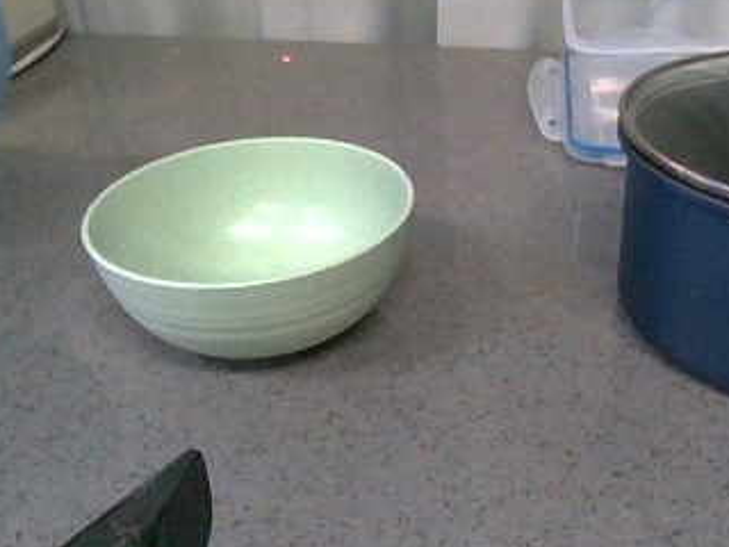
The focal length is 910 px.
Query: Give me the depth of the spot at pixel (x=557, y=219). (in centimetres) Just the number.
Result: 48
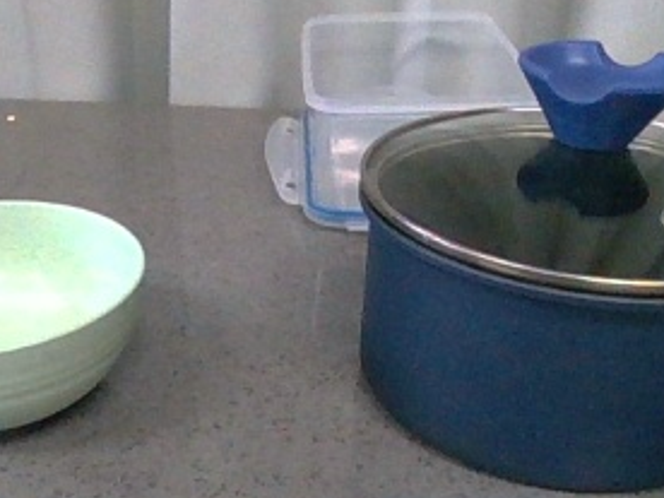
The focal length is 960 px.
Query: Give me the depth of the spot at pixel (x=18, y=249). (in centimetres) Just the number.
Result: 43
